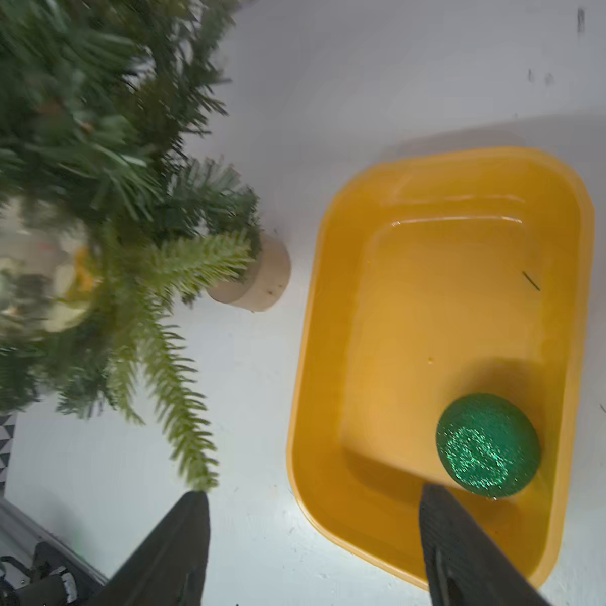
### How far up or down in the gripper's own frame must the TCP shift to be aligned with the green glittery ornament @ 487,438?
0.062 m down

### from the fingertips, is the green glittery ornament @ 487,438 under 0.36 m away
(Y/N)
Y

